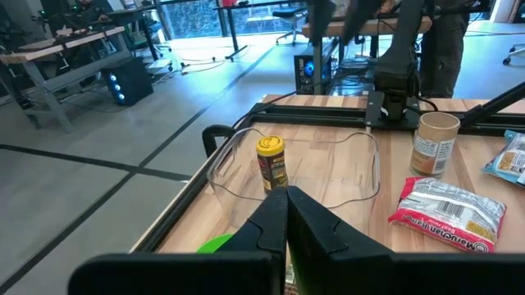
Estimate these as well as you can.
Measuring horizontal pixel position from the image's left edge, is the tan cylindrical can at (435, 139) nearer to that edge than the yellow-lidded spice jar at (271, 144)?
no
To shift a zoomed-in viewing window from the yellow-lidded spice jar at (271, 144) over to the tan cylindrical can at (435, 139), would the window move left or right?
right
